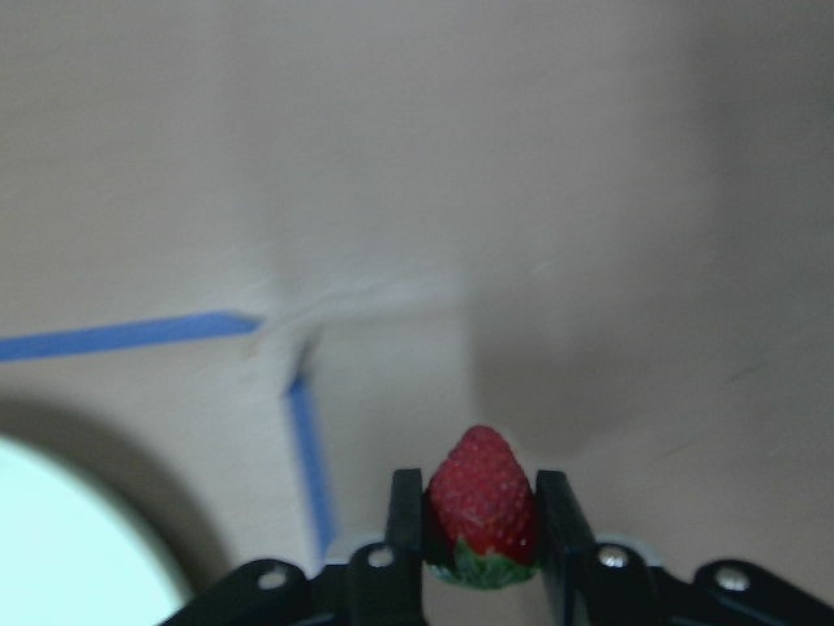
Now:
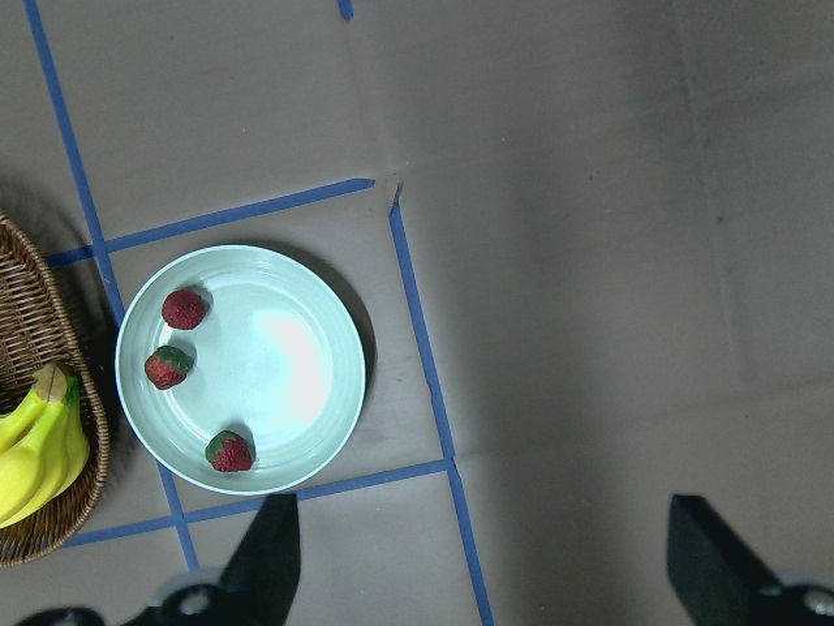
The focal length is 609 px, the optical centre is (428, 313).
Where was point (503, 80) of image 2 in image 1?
[501, 224]
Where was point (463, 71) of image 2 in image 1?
[410, 193]
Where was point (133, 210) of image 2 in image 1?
out of view
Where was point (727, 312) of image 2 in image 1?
out of view
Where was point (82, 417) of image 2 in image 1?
out of view
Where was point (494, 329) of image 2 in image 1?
out of view
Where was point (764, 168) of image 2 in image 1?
out of view
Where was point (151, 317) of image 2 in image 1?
out of view
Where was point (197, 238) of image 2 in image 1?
out of view
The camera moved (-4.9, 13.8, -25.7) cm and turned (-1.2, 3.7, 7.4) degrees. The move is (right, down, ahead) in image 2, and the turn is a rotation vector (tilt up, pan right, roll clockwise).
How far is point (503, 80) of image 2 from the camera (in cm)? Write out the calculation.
Same point in image 1: (501, 224)
Lens distortion: small
Corrected for the turn = (501, 224) rotated by (1.2, -3.7, -7.4) degrees = (449, 205)
Shift in y = 205 - 80 = 125 px
Pixels from centre = 205 - 313 = -108 px
Depth = (focal length · move down - pixels from centre · move ahead) / shift = (609 · 13.8 - (-108) · (-25.7)) / 125 = (8404.2 - 2775.6) / 125 = 5628.6 / 125 = 45.0 cm
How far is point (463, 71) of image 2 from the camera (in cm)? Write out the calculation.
Same point in image 1: (410, 193)
Lens distortion: small
Corrected for the turn = (410, 193) rotated by (1.2, -3.7, -7.4) degrees = (354, 185)
Shift in y = 185 - 71 = 114 px
Pixels from centre = 185 - 313 = -128 px
Depth = (focal length · move down - pixels from centre · move ahead) / shift = (609 · 13.8 - (-128) · (-25.7)) / 114 = (8404.2 - 3289.6) / 114 = 5114.6 / 114 = 44.9 cm
